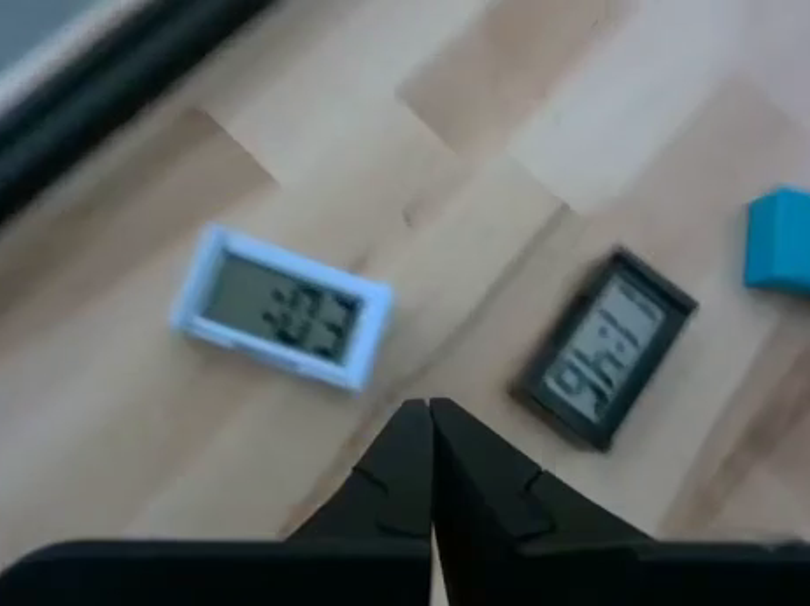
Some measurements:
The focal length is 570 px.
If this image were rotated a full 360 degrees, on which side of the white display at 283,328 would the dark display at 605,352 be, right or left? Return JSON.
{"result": "right"}

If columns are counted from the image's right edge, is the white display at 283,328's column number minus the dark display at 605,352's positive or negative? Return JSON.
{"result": "positive"}

